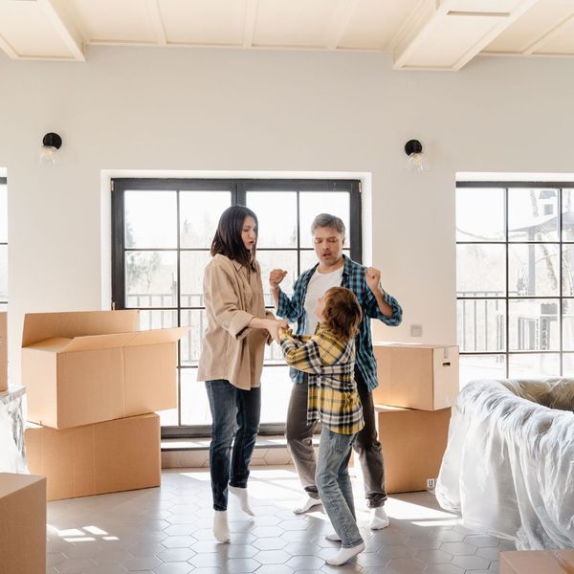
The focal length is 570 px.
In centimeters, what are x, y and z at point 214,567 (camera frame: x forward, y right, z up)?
(216, -27, -106)

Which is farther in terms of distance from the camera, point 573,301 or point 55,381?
point 573,301

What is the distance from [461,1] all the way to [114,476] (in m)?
2.89

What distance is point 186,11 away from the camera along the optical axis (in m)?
2.98

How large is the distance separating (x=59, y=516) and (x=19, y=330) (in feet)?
3.73

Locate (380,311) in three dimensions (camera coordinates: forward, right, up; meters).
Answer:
(2.54, 0.42, -0.11)

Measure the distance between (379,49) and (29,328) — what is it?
2548 mm

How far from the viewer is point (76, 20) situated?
3.04 meters

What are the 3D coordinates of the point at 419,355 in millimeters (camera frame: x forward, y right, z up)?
(2916, 678, -350)

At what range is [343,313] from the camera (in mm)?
2080

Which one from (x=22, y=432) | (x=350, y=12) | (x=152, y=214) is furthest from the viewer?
(x=152, y=214)

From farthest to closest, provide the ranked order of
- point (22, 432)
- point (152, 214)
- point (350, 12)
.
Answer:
point (152, 214), point (350, 12), point (22, 432)

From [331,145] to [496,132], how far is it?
1039 millimetres

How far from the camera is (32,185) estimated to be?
330cm

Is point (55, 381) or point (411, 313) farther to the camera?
point (411, 313)

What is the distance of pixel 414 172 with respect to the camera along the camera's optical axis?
3.49 m

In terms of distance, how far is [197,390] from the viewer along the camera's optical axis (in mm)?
3621

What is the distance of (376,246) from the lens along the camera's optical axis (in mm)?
3463

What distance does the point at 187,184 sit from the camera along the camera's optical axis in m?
3.55

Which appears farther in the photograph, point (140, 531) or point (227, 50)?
point (227, 50)

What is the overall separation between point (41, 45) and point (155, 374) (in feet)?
6.19

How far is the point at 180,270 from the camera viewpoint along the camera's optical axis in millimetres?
3582

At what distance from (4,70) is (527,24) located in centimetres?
297
